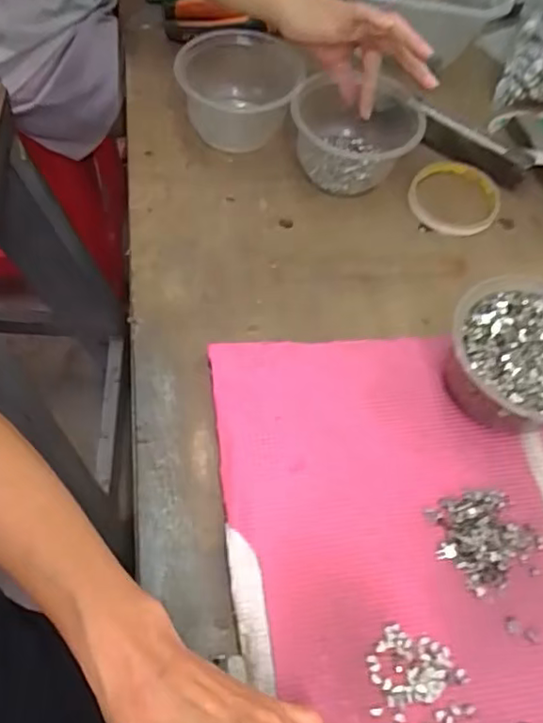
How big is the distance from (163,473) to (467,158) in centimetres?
42.8

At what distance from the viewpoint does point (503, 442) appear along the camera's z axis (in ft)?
1.488

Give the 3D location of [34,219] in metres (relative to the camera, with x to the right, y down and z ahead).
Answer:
(-0.314, -0.186, 0.788)

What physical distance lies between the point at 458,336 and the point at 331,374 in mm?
92

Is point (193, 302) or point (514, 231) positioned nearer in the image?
point (193, 302)

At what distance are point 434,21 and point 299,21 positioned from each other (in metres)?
0.133

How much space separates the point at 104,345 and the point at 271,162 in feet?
2.188

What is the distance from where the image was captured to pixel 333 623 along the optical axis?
372 mm

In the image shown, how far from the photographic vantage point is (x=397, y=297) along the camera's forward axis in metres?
0.532

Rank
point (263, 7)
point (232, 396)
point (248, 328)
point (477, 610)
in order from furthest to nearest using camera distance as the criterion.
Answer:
point (263, 7) → point (248, 328) → point (232, 396) → point (477, 610)

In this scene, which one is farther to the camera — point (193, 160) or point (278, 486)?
point (193, 160)

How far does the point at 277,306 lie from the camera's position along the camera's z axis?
1.671 ft

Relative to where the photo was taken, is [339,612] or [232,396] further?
[232,396]

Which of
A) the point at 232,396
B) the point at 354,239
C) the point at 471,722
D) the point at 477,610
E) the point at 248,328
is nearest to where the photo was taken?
the point at 471,722

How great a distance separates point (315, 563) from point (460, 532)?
0.100m

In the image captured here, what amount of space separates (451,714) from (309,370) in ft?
0.781

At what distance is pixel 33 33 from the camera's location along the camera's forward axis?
2.708 ft

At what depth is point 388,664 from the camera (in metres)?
0.362

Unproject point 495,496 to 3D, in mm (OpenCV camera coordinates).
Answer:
(151, 93, 428)

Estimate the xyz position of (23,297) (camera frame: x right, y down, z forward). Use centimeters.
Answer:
(-51.8, -13.1, 123.1)

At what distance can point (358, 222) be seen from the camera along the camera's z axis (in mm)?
569

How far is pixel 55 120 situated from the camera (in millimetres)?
906

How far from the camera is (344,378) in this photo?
1.522 feet
